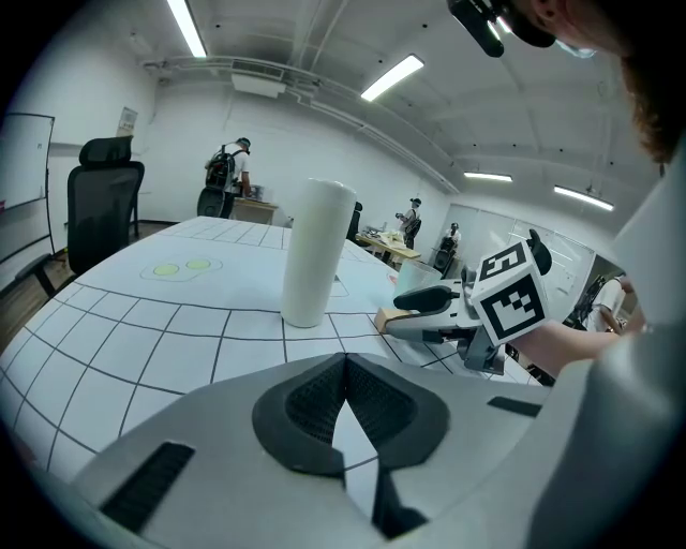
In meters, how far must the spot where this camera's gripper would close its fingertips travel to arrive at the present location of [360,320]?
0.143

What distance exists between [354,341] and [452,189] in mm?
5930

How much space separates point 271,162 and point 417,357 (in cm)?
379.1

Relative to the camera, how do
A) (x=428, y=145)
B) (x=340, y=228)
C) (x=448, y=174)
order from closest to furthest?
(x=340, y=228) → (x=428, y=145) → (x=448, y=174)

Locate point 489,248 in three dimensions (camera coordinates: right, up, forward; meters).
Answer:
(3.957, 0.697, 3.563)

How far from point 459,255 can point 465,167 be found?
2.830 m

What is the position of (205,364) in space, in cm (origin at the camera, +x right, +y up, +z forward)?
(-12.7, -8.3, 10.9)

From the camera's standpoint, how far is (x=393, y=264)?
409.1cm

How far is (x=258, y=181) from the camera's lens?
9.138 feet

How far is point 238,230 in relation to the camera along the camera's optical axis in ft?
1.776

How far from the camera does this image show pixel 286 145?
2681mm

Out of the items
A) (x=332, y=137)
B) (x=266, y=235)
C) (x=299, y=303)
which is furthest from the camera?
(x=332, y=137)

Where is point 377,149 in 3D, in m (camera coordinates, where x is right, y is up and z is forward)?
(0.802, 3.052, 3.375)

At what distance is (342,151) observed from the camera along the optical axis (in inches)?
123.03

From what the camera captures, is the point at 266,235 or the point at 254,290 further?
the point at 266,235

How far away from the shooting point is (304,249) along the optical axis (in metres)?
0.159

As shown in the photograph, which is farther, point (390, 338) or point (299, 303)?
point (390, 338)

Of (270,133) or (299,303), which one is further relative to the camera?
(270,133)

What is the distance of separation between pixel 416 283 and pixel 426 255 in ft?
19.126

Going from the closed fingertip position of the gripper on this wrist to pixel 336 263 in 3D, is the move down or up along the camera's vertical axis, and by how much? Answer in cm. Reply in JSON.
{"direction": "up", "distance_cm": 6.5}

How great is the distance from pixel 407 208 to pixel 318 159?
279.6 centimetres

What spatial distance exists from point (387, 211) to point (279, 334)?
4507 mm

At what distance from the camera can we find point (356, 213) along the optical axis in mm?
3271

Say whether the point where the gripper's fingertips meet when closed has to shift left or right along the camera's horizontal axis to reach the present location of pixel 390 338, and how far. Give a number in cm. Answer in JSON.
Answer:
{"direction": "right", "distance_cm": 6.0}

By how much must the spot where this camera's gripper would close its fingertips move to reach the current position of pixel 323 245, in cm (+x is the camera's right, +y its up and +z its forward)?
(-3.0, 8.2, 4.9)

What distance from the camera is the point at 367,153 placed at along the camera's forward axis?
3333 millimetres

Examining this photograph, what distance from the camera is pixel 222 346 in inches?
5.23
